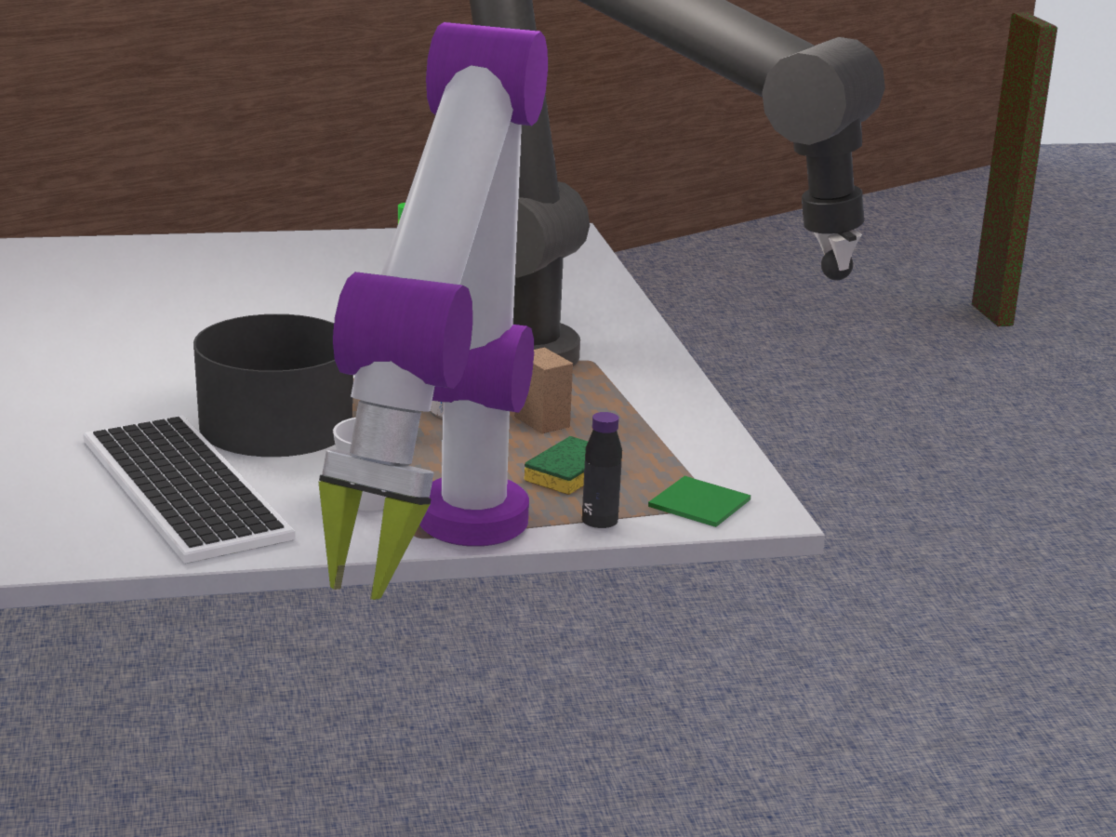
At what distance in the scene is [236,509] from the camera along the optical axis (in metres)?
2.119

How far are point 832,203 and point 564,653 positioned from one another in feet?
5.203

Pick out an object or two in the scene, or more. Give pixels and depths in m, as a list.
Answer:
- keyboard (188, 489): 2.160 m
- sponge (559, 466): 2.239 m

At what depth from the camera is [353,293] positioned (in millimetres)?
1699

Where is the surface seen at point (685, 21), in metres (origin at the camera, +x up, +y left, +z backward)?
(0.483, -0.156, -2.264)

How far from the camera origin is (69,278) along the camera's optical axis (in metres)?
2.852

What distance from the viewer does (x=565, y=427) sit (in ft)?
7.889

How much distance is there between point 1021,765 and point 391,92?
8.838 ft

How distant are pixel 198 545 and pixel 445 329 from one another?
0.517 meters

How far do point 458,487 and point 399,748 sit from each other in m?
1.326

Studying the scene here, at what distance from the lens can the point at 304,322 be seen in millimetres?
2422

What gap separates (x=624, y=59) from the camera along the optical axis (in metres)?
5.665

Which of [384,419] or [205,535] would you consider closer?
[384,419]

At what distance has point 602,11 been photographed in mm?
2343

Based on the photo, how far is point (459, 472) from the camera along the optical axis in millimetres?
2085

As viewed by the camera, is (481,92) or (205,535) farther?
(205,535)

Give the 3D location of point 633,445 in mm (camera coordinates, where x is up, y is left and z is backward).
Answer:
(-34, -96, -2366)

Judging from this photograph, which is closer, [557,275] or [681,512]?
[681,512]
